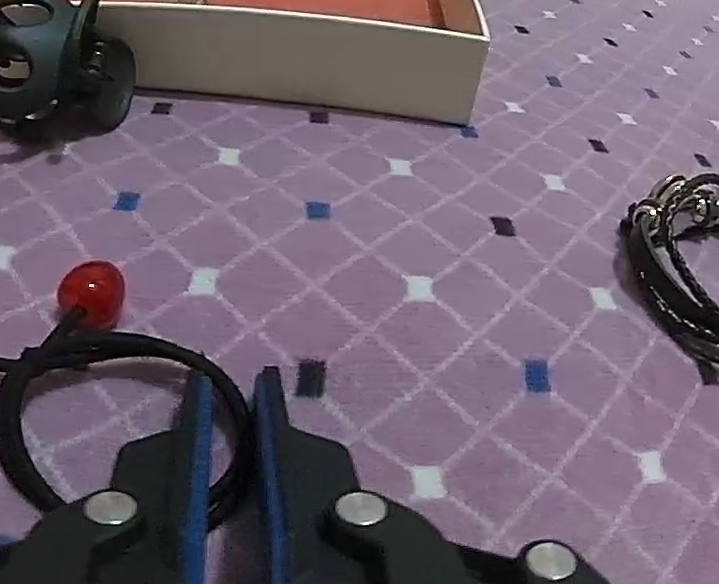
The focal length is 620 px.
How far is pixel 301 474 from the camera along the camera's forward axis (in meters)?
0.088

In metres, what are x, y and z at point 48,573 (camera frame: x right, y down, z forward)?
(-0.034, 0.033, 0.059)

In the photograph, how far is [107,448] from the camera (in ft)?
0.373

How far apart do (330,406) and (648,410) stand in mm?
78

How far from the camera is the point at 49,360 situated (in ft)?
0.382

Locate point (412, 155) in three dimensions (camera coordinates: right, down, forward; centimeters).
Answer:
(1.8, -4.3, 19.4)

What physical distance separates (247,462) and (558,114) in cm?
18.5

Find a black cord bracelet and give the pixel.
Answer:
(715, 277)

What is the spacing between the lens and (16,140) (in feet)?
0.572

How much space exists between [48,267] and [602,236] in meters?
0.158

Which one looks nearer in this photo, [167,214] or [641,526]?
[641,526]

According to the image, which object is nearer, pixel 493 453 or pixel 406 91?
pixel 493 453

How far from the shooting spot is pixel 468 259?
16.4 cm

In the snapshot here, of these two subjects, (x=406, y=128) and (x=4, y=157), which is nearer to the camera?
(x=4, y=157)

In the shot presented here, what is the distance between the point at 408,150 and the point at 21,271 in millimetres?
123

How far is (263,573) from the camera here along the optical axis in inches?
4.07

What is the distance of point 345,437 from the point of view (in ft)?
0.407

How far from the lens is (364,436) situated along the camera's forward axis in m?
0.125
